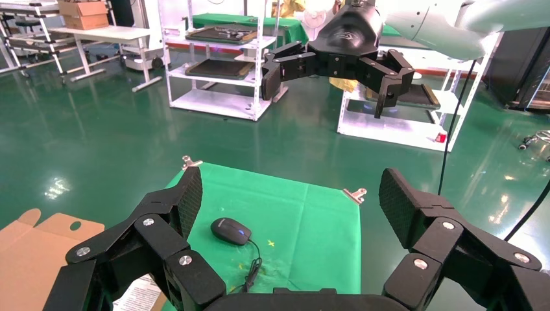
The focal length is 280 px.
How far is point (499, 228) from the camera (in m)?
1.62
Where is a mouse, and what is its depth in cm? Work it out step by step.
Pixel: (229, 231)
Opposite edges: (212, 223), (249, 238)
Apparent size = sqrt((249 - 212)^2 + (238 - 223)^2) = 40 px
Real size ≈ 9.9 cm
Depth = focal length * real size / apparent size = 280 * 9.9 / 40 = 69.3 cm
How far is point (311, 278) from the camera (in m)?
0.64
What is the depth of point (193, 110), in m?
2.81
